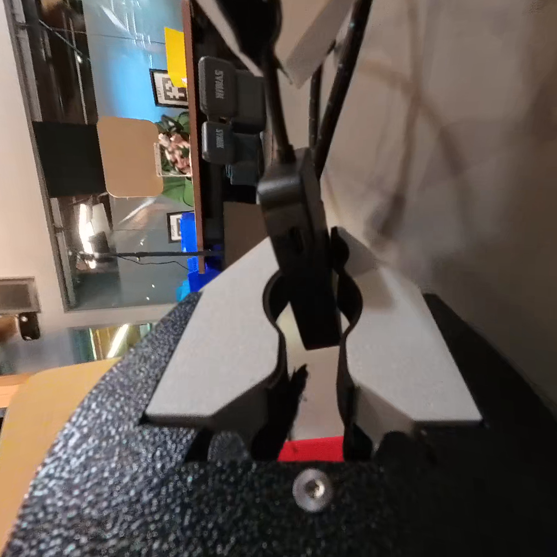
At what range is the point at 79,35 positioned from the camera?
3142mm

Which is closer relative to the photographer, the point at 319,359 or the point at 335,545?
the point at 335,545

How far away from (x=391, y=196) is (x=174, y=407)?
124 mm

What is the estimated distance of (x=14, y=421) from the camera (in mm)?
516

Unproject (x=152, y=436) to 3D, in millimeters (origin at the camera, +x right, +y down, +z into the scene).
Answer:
(-22, 29, 65)

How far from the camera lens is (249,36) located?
93mm

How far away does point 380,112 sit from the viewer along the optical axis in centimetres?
15.1

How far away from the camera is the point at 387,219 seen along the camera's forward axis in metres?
0.149

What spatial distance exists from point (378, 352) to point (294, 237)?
0.039 meters

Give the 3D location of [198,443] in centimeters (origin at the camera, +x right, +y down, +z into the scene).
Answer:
(-1.4, 3.0, 6.4)

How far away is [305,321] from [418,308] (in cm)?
3.5

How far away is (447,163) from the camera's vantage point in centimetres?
10.8

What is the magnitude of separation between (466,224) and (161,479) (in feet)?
0.342

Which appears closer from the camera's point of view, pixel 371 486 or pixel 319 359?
pixel 371 486

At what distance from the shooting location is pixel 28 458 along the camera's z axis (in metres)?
0.492

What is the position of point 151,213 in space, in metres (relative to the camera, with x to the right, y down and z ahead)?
(-1.397, -0.751, 3.844)

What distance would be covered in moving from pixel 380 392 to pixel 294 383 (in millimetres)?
293

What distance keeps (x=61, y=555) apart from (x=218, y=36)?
4.102m

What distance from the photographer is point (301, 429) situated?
13.57 inches

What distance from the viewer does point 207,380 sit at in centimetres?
7.3
